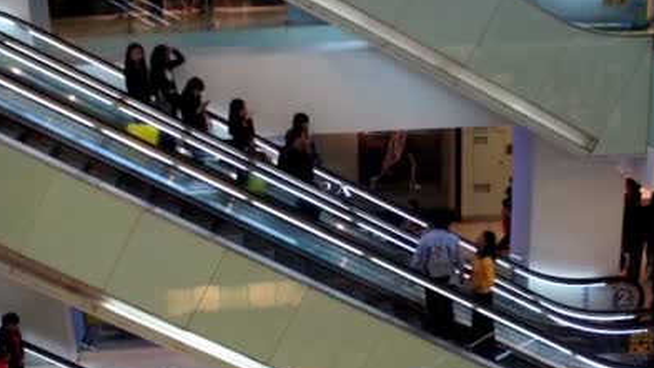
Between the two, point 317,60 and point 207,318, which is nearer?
point 207,318

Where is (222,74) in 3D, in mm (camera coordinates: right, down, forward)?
(-1212, -1267, 11136)

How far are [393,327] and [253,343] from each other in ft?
4.23

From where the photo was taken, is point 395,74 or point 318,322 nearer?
point 318,322

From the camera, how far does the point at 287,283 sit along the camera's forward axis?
854cm

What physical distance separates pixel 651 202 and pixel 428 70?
4.78 metres

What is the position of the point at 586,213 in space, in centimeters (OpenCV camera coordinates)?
(332, 38, 1224)

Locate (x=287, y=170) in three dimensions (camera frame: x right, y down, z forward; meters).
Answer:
(-0.43, -0.14, 10.36)

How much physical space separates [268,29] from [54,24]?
108 inches

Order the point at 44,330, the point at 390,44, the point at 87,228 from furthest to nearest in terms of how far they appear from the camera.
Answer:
the point at 44,330
the point at 390,44
the point at 87,228

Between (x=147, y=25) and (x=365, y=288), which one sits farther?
(x=147, y=25)

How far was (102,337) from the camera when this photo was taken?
11.9 m

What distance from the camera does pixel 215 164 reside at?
9698 mm

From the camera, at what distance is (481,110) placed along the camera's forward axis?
445 inches

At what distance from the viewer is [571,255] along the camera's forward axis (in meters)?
12.4

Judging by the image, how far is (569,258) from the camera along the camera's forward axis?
1238 cm

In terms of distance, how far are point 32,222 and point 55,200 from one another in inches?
10.9

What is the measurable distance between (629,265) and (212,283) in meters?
6.84

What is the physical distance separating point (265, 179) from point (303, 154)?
0.80 m

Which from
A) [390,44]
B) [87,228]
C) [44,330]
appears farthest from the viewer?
[44,330]

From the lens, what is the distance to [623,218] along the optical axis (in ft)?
42.2

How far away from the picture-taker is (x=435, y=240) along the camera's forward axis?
9109 mm

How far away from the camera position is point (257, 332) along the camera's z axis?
8.68m
